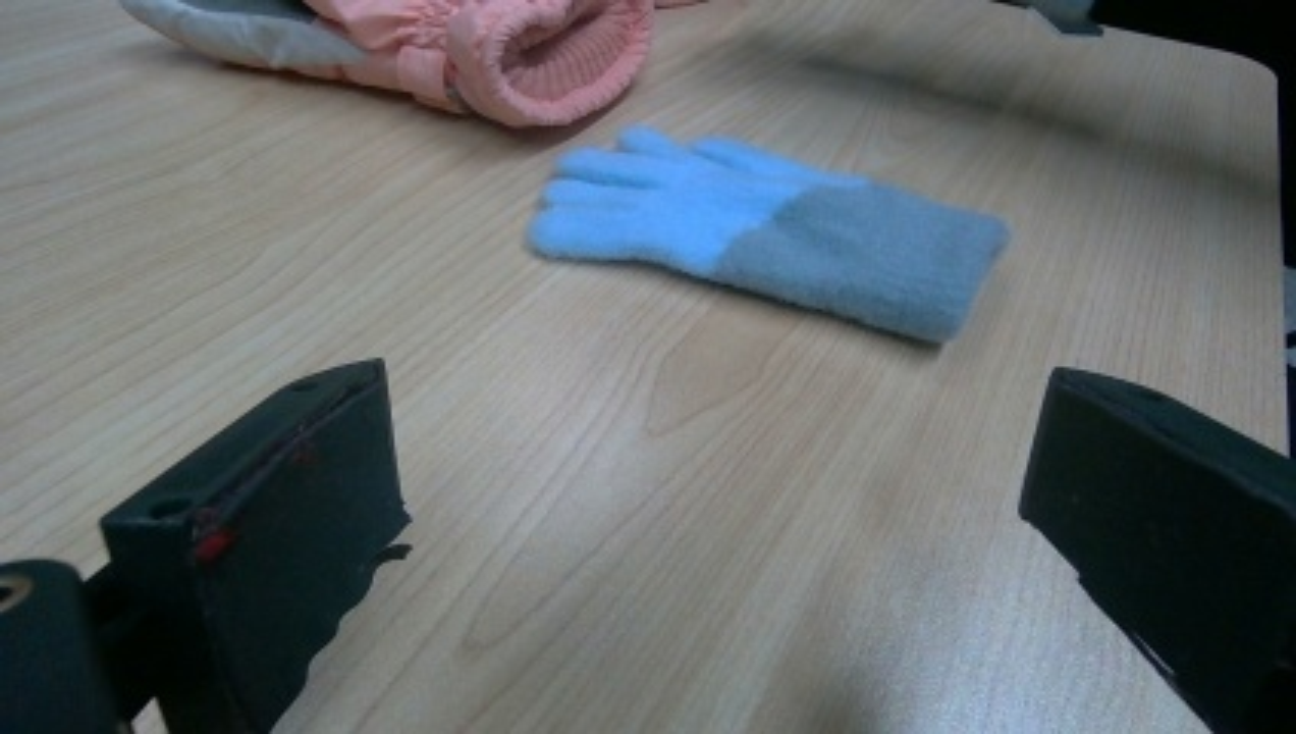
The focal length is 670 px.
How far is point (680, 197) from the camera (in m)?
0.202
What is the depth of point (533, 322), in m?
0.178
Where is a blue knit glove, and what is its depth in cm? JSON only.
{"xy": [817, 237], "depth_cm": 18.7}
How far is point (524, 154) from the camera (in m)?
0.238
